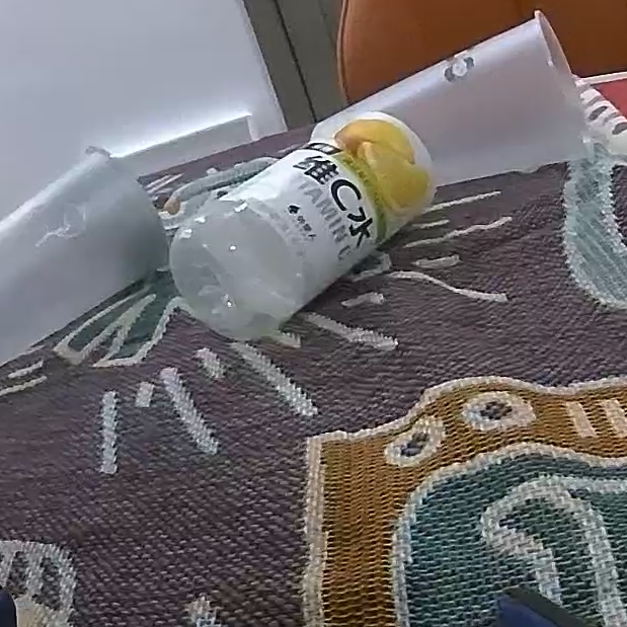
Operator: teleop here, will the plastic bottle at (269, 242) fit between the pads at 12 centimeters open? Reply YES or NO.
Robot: YES
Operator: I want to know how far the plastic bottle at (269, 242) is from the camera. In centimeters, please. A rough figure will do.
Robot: About 31 centimeters from the camera.
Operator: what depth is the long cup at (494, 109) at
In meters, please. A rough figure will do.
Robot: About 0.36 meters from the camera.
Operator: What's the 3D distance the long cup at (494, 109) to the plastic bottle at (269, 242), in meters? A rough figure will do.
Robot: Somewhere around 0.16 meters.
